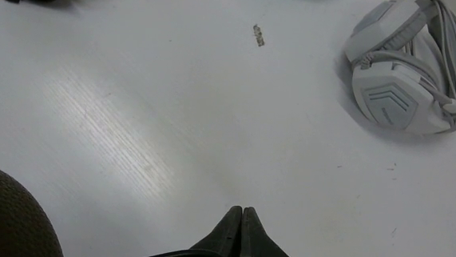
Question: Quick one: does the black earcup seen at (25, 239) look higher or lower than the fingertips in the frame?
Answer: Lower

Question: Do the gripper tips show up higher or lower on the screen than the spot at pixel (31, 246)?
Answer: Higher

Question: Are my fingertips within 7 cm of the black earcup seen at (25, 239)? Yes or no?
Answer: No

